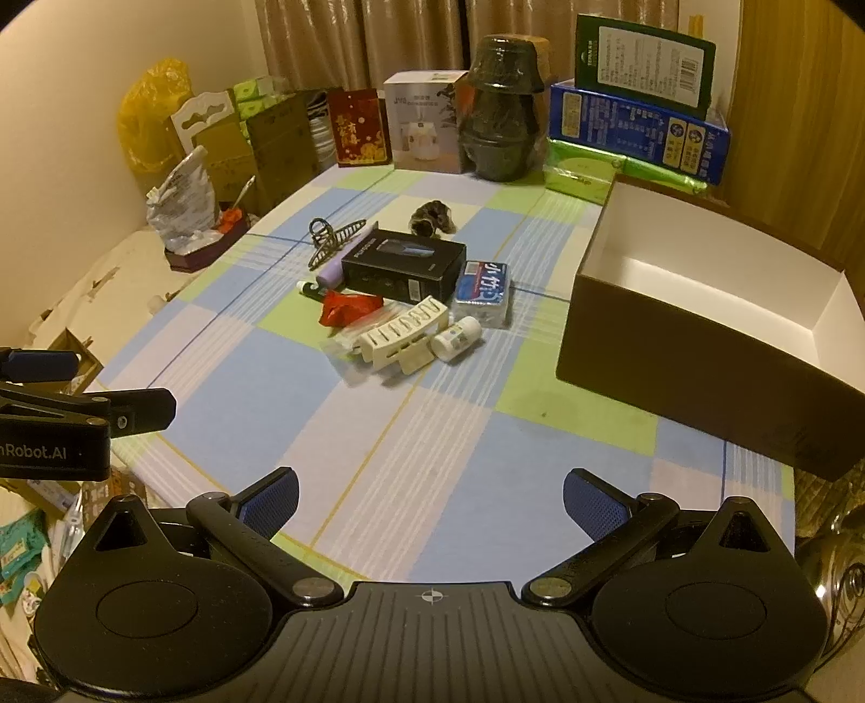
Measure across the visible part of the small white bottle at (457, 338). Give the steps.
Real size ≈ 5.2 cm
Endpoints: (434, 354), (480, 324)
Size in the image = √((480 - 434)² + (354 - 324)²) = 55 px
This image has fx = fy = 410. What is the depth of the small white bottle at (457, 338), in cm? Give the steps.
Depth = focal length · real size / size in the image = 410 · 5.2 / 55 = 38.8 cm
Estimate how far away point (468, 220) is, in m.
0.554
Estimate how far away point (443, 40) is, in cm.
119.1
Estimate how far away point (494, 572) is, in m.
0.255
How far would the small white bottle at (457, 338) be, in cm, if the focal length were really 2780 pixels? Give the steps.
Depth = focal length · real size / size in the image = 2780 · 5.2 / 55 = 262.8 cm
